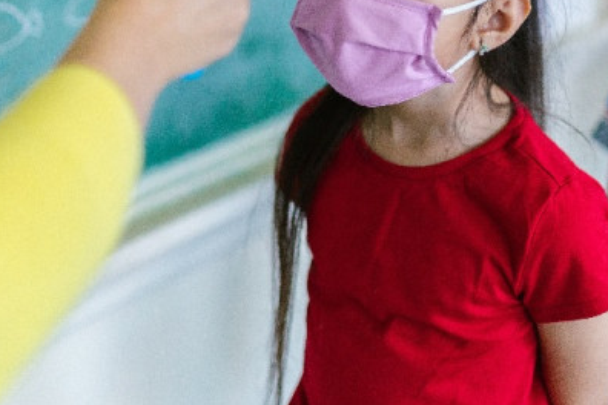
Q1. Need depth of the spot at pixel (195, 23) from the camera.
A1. 72.5 cm

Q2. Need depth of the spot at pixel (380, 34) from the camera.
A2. 91.4 cm

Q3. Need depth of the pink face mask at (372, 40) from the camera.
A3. 91.4 cm

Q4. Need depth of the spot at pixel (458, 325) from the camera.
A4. 94.1 cm

